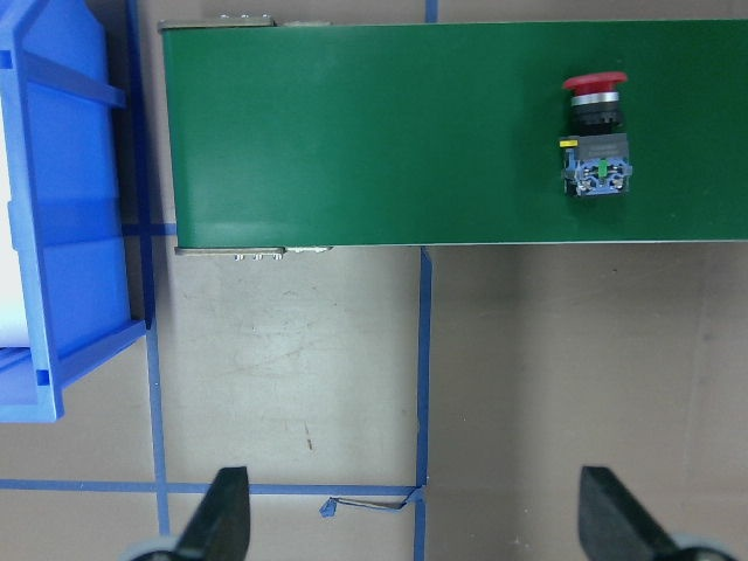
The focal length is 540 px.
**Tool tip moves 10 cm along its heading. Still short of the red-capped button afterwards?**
Yes.

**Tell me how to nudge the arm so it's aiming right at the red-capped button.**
13 cm right; 17 cm up.

